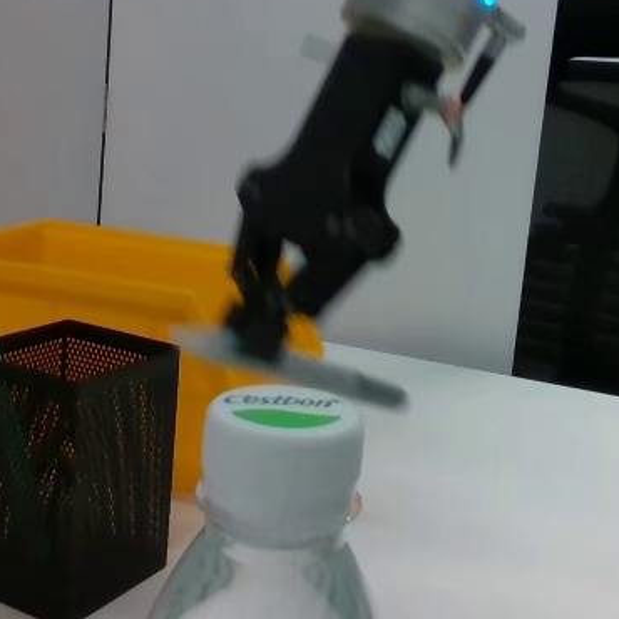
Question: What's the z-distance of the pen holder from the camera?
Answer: Approximately 42.2 centimeters.

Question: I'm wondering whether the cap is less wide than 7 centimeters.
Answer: Yes.

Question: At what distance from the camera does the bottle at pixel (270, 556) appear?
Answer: Approximately 18.9 centimeters.

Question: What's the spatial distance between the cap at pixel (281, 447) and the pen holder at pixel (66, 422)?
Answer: Approximately 26.0 centimeters.

